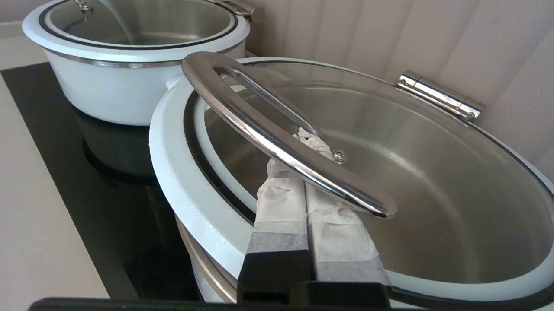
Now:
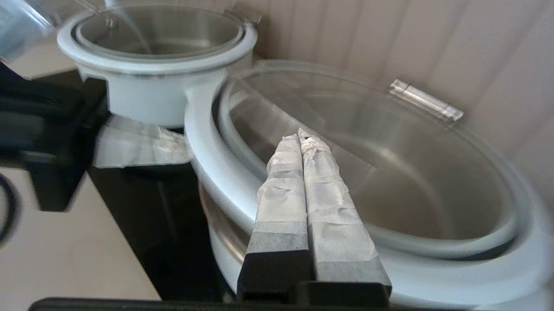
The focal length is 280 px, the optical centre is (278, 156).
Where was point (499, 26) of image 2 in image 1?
[526, 11]
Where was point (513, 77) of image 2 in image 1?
[541, 70]
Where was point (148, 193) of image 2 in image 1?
[118, 198]
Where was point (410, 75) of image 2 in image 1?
[419, 70]
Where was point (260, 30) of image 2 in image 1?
[254, 21]
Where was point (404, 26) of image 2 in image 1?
[413, 16]
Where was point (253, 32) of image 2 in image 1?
[246, 22]
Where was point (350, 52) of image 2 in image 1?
[352, 47]
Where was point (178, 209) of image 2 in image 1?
[153, 217]
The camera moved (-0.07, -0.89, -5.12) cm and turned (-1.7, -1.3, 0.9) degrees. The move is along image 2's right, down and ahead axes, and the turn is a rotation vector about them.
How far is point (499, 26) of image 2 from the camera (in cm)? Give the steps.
Match in image 1: (526, 11)
Lens distortion: small
Corrected for the turn = (526, 11) rotated by (1.7, 1.3, -0.9) degrees = (539, -7)
Shift in x = 539 - 499 = 40 px
Pixels from centre = 539 - 278 = 261 px
Depth = (focal length * move right - pixels from centre * move ahead) / shift = (280 * (-0.07) - 261 * (-5.12)) / 40 = (-19.6 - (-1336.32)) / 40 = 1316.72 / 40 = 32.9 cm
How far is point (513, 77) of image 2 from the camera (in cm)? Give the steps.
Match in image 1: (541, 70)
Lens distortion: small
Corrected for the turn = (541, 70) rotated by (1.7, 1.3, -0.9) degrees = (554, 54)
Shift in x = 554 - 513 = 41 px
Pixels from centre = 554 - 278 = 276 px
Depth = (focal length * move right - pixels from centre * move ahead) / shift = (280 * (-0.07) - 276 * (-5.12)) / 41 = (-19.6 - (-1413.12)) / 41 = 1393.52 / 41 = 34.0 cm
